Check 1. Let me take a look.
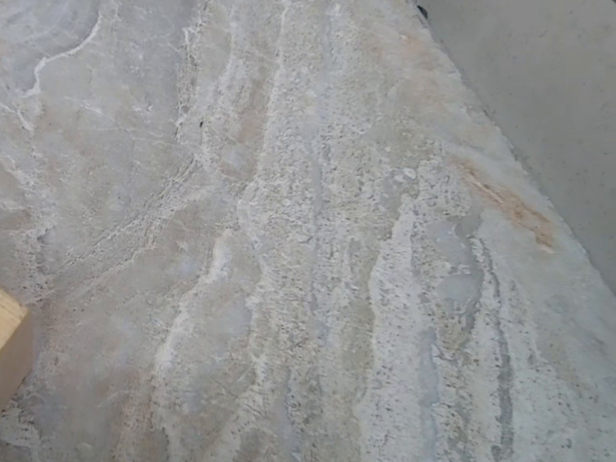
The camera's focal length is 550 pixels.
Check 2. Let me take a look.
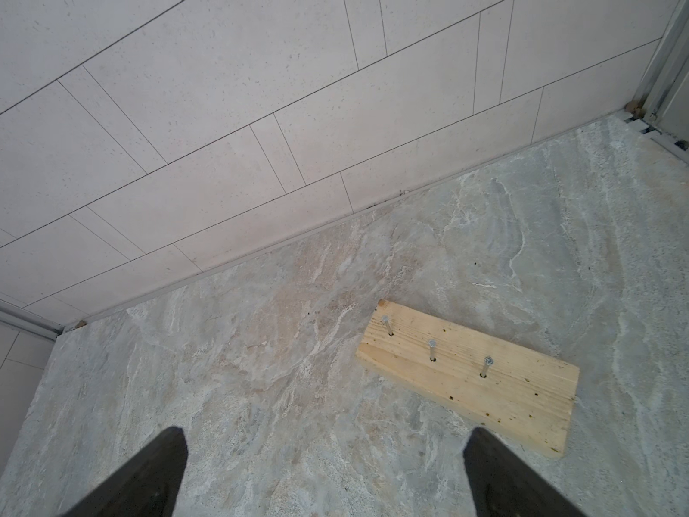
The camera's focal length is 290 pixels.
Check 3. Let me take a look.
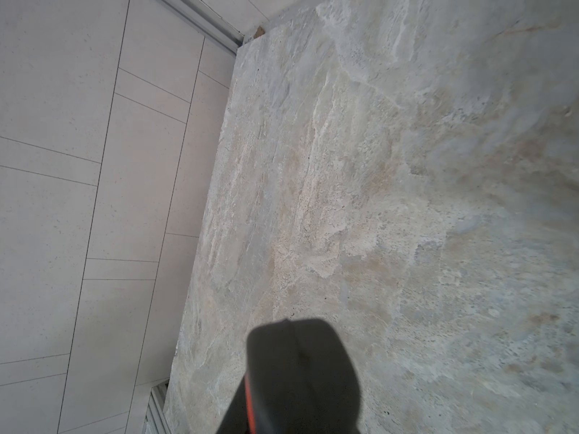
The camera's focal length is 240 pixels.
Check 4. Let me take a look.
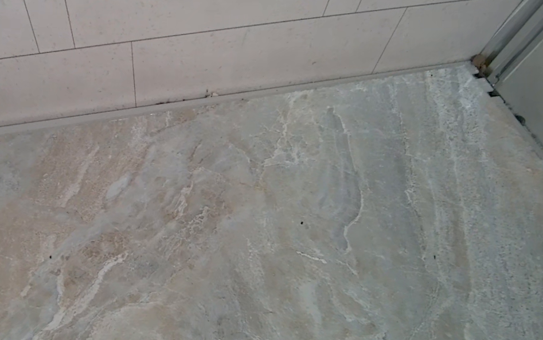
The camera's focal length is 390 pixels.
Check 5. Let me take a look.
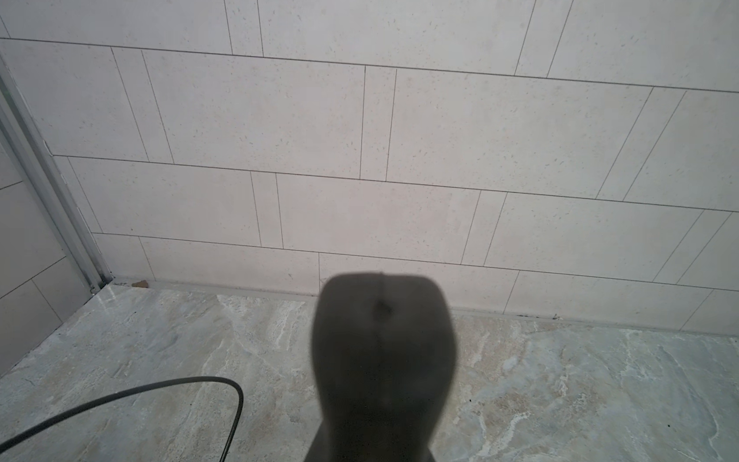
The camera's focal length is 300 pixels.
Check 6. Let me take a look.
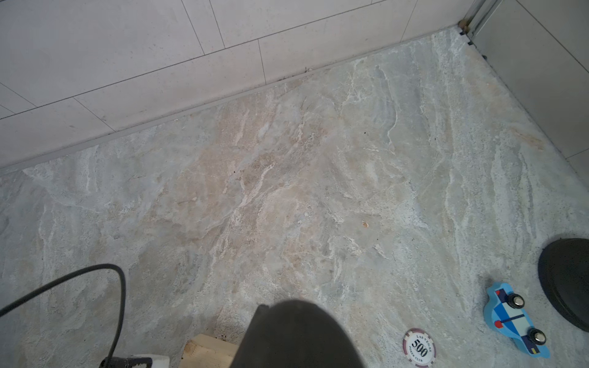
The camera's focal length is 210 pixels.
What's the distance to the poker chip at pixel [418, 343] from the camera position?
27.5 centimetres
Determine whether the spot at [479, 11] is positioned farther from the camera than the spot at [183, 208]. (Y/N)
Y
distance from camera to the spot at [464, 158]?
35.0 centimetres
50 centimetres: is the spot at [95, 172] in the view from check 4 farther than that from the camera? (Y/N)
N
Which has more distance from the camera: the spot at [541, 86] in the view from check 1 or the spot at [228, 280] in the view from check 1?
the spot at [541, 86] in the view from check 1
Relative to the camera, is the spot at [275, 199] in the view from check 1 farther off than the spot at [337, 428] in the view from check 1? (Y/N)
Y
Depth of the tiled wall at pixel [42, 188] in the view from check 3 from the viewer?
37.7 centimetres
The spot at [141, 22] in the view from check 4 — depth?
37.3 centimetres
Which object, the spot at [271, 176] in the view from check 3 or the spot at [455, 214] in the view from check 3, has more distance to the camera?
the spot at [271, 176] in the view from check 3
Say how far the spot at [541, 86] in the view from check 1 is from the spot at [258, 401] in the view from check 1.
29.2 centimetres
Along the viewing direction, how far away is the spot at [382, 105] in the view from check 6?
39.2 centimetres
